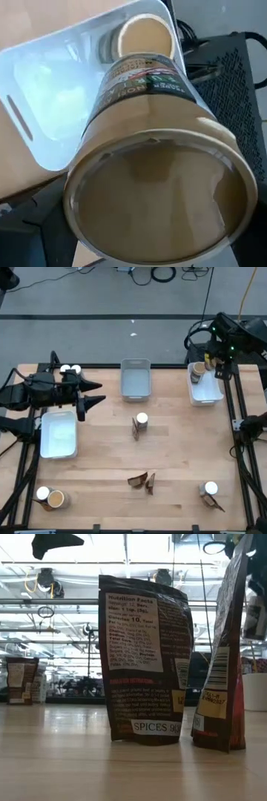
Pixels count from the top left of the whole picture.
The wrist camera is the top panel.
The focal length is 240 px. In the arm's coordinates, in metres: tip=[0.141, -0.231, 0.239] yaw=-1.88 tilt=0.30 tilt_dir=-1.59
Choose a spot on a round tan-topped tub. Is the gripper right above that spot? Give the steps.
Round tan-topped tub: pixel (156, 174)
Spot straight below the gripper: (146, 175)
Error right in the picture ≈ -0.011 m (measured in the arm's xy plane; from this camera angle, the point appears right of the landing spot)
Error up in the picture ≈ 0.018 m
Picture right, in the arm's axes = (cos(yaw), sin(yaw)) = (cos(-1.88), sin(-1.88)) = (-0.304, -0.953)
Picture up, in the arm's axes = (-sin(yaw), cos(yaw)) = (0.953, -0.304)
Move = error right * picture right + error up * picture up = -0.011 * (-0.304, -0.953) + 0.018 * (0.953, -0.304) = (0.020, 0.005) m
Goal = tip + move = (0.141, -0.231) + (0.020, 0.005) = (0.161, -0.226) m
Distance to move = sqrt(0.020^2 + 0.005^2) = 0.021 m
Lined up (within 0.02 m)? 0.021 >= 0.02, so no
